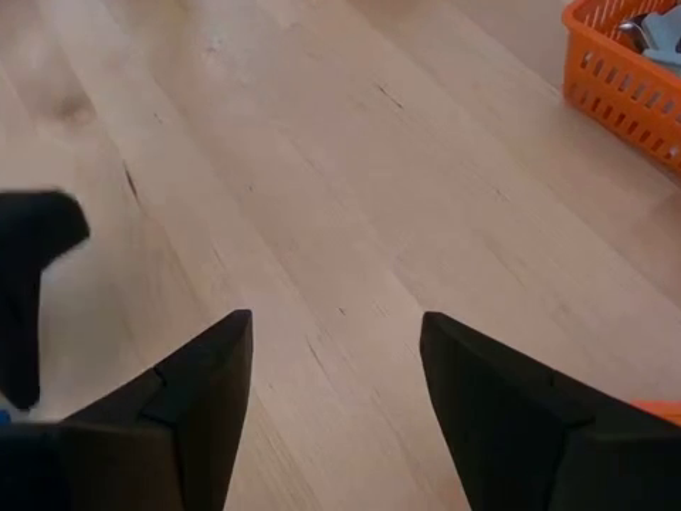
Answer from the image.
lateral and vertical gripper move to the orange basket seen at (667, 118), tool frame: right 16cm; up 4cm
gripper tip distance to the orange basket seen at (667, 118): 21cm
